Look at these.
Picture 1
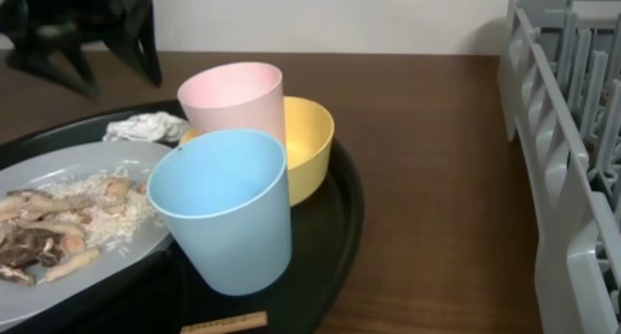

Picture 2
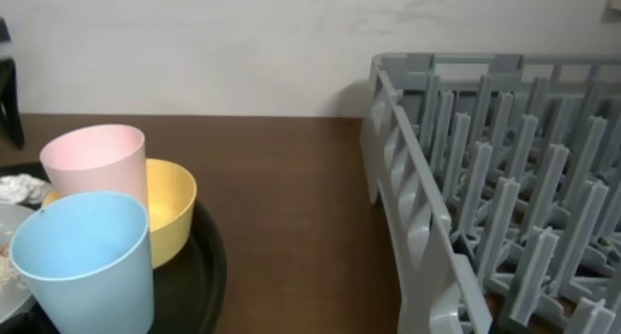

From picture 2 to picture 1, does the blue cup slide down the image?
no
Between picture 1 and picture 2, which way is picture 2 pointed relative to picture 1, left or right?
right
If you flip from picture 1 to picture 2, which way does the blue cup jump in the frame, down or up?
down
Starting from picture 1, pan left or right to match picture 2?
right
